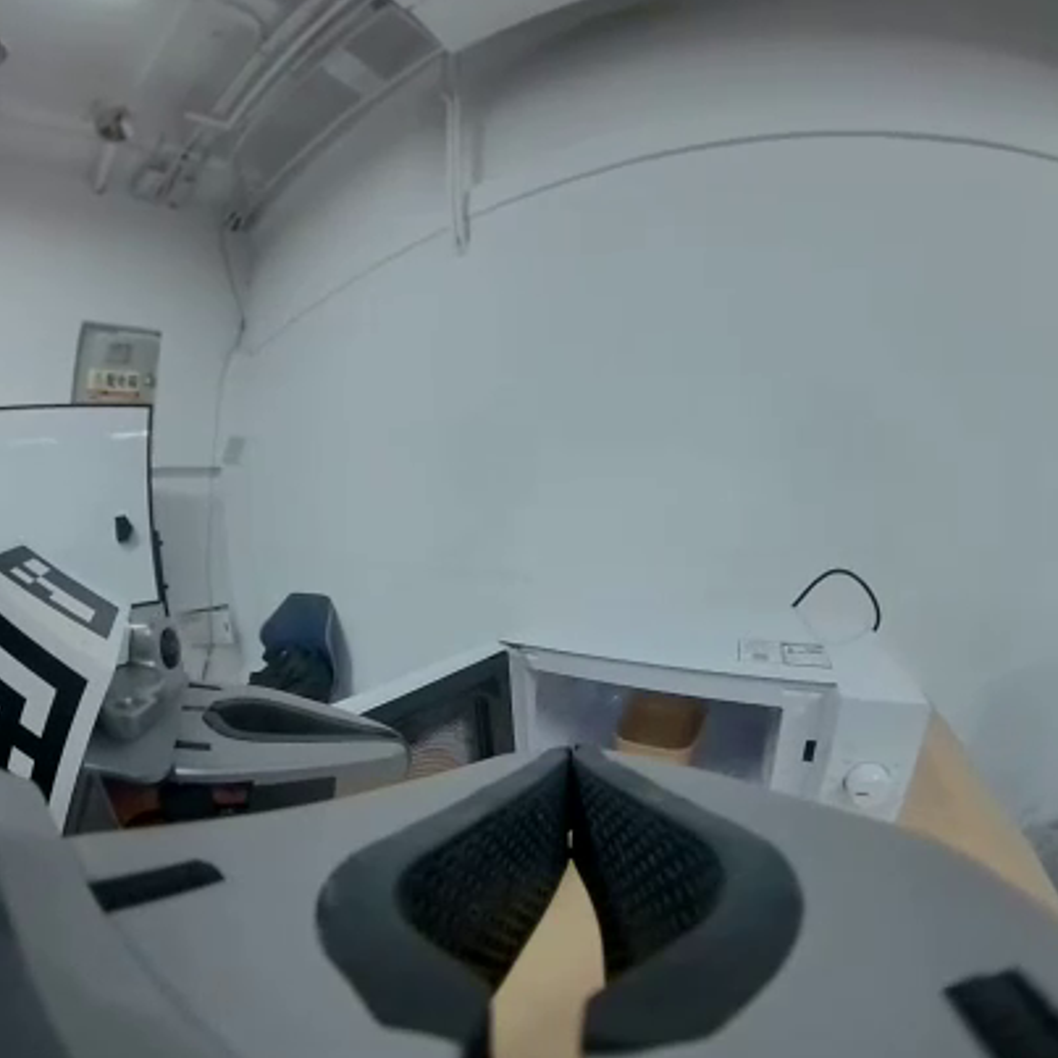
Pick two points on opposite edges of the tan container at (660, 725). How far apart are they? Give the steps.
Physical span: about 10.7 cm
Edges: (621, 719), (699, 733)
Apparent span = sqrt((699 - 621)^2 + (733 - 719)^2) = 79 px
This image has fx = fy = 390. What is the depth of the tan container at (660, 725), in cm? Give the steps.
Distance from the camera = focal length * physical span / apparent span = 390 * 10.7 / 79 = 52.8 cm
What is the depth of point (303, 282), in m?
1.40
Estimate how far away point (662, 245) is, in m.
0.82
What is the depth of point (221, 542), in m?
1.74
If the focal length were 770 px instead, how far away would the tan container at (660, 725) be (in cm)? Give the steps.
Distance from the camera = focal length * physical span / apparent span = 770 * 10.7 / 79 = 104.3 cm
